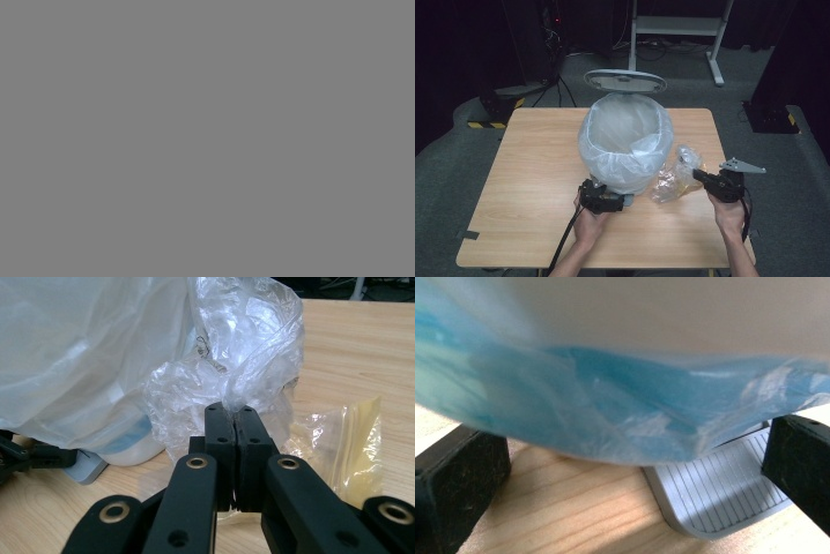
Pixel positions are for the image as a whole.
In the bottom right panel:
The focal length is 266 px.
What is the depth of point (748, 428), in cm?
9.7
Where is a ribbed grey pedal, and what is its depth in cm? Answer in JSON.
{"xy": [720, 486], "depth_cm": 9.9}
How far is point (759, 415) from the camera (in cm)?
9.7
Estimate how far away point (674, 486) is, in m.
0.098
